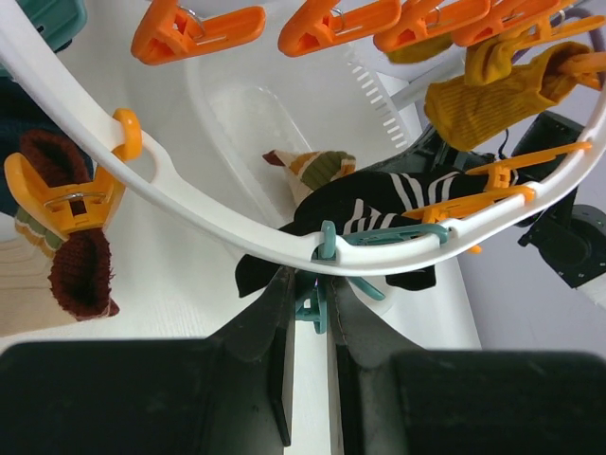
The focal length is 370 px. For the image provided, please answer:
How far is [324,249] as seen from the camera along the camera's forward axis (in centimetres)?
12.6

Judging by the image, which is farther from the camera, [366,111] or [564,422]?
[366,111]

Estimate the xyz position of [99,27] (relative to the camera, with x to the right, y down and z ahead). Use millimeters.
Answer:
(-236, -227, 415)

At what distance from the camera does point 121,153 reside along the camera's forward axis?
0.325 feet

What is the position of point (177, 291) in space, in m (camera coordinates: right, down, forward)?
(-0.143, 0.069, 0.404)

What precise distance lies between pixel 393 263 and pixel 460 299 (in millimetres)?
747

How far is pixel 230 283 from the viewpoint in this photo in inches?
17.60

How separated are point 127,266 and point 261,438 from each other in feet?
1.164

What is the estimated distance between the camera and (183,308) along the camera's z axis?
403 mm

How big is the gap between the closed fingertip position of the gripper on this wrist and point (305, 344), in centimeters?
37.7

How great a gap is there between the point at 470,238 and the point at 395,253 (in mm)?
40

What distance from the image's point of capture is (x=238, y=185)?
1.112ft

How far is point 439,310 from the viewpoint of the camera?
74.1 centimetres

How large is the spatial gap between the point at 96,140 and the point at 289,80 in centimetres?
49.8

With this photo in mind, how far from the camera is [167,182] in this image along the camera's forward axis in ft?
0.336

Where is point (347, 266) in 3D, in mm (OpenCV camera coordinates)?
(14, 14, 130)

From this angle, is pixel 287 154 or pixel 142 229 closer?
pixel 142 229

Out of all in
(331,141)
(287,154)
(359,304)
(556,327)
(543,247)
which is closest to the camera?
(359,304)

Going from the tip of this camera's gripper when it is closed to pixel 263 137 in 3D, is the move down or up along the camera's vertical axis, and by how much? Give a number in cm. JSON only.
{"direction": "up", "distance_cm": 14.9}

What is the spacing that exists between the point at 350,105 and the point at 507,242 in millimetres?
482

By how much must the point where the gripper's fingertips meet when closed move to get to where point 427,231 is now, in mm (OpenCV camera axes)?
(48, -18, 3)

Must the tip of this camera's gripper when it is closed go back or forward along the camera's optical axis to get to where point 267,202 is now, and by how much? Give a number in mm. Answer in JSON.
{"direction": "forward", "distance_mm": 192}

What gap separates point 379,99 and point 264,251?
465mm

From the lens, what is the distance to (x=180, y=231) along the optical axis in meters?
0.421

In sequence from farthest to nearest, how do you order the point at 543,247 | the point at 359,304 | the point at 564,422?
the point at 543,247 → the point at 359,304 → the point at 564,422

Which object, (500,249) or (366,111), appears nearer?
(366,111)

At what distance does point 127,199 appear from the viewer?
390 mm
